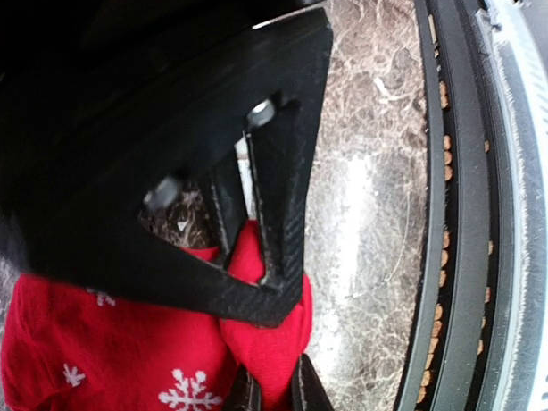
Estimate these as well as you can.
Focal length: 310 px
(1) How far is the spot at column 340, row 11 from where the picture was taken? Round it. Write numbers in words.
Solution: Fifteen centimetres
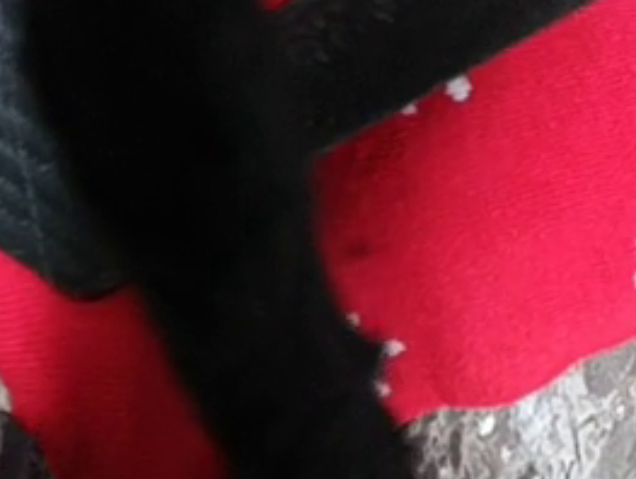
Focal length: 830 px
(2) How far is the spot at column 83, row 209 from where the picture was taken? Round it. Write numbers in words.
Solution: Seven centimetres
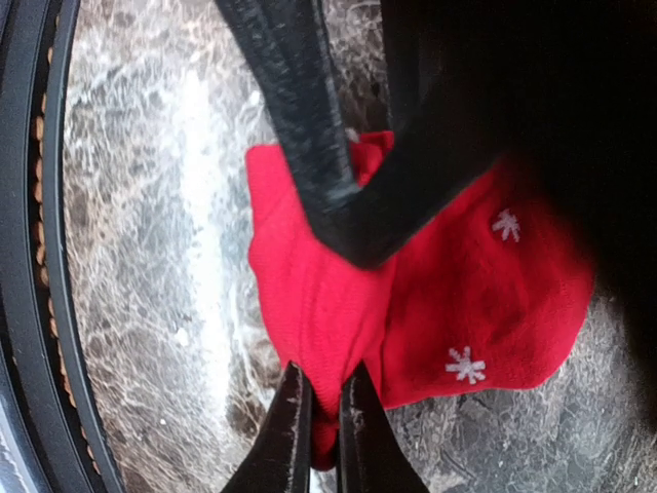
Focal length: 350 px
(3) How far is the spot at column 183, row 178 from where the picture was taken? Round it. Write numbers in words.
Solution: Ten centimetres
